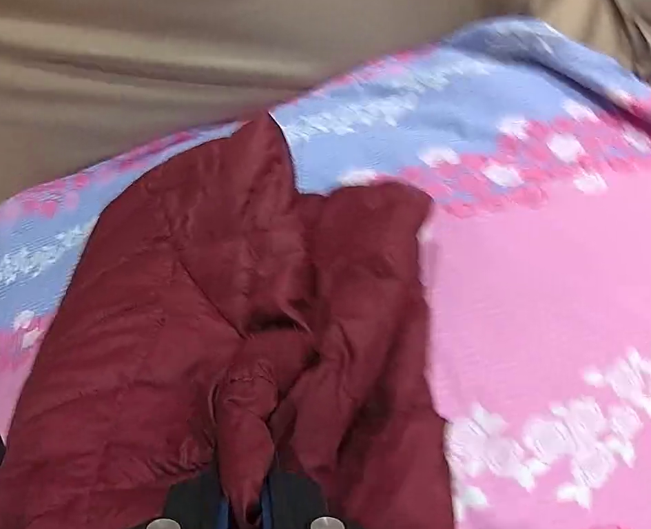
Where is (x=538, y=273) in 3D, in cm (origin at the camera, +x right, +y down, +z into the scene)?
(15.7, 0.0, 28.5)

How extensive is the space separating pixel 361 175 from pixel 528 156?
18.2 cm

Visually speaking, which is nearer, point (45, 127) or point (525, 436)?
point (525, 436)

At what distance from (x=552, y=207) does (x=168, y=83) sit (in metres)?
0.539

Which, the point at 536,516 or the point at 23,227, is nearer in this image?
the point at 536,516

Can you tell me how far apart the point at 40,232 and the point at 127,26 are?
1.246 ft

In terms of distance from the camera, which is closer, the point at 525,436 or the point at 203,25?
the point at 525,436

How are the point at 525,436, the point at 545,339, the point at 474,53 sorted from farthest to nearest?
the point at 474,53
the point at 545,339
the point at 525,436

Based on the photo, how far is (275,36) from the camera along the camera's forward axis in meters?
0.558

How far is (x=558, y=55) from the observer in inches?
16.38

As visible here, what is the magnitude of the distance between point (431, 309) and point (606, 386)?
5.20 inches

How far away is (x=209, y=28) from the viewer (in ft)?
1.729

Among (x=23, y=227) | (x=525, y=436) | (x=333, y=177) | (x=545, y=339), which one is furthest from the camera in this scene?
(x=23, y=227)

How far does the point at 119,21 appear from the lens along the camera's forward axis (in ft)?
1.588

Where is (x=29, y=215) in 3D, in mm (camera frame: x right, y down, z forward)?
(-512, -110, 622)

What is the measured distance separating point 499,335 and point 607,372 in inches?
3.00

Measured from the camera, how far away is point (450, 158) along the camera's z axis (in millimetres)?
430

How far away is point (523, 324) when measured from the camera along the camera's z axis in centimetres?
25.4

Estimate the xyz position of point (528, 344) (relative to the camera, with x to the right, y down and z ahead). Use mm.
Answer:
(128, 44, 241)

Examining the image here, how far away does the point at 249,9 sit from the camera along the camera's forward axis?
1.705 feet

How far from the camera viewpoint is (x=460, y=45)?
0.553 metres

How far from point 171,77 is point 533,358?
0.592 metres

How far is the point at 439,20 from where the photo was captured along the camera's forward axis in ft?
1.876
